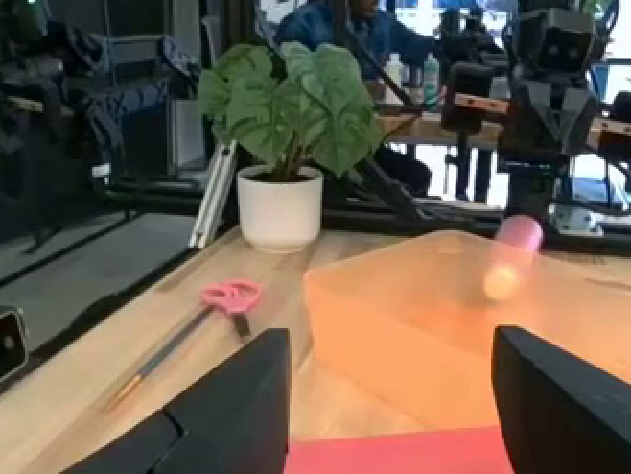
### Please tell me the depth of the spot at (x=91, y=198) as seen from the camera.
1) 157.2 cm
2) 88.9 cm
2) 88.9 cm

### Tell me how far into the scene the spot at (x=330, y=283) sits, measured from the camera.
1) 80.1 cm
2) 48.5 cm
2) 48.5 cm

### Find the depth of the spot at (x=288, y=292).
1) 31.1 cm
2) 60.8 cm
2) 60.8 cm

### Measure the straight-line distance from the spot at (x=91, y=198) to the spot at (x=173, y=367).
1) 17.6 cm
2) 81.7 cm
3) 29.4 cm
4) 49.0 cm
4) 49.0 cm

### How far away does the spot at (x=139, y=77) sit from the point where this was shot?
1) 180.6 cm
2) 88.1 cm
2) 88.1 cm

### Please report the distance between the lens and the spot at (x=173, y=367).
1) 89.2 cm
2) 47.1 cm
2) 47.1 cm

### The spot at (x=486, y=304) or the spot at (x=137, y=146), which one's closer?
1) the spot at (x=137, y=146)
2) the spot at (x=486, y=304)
2) the spot at (x=486, y=304)

